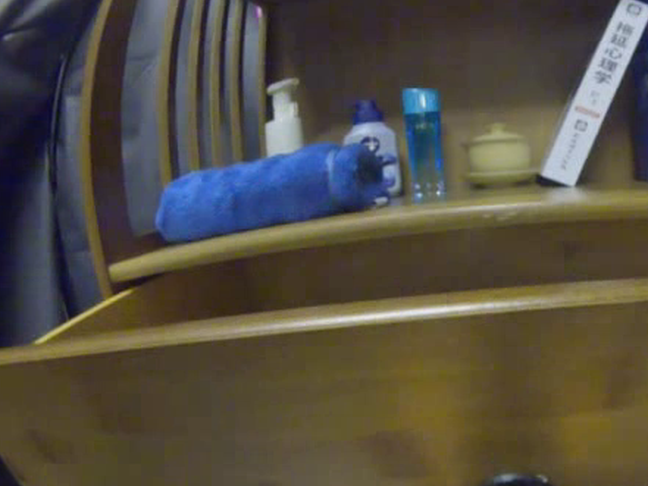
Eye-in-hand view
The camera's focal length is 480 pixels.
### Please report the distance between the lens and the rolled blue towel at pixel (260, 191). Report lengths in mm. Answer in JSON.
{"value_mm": 352}

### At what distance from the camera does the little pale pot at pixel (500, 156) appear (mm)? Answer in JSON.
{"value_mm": 472}

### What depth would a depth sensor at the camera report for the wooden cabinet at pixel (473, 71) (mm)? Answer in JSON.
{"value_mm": 576}

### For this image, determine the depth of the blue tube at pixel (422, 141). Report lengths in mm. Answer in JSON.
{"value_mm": 519}

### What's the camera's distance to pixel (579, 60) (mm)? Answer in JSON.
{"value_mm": 533}

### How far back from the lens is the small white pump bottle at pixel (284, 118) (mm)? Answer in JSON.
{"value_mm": 561}

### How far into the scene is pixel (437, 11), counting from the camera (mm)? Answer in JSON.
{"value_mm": 580}

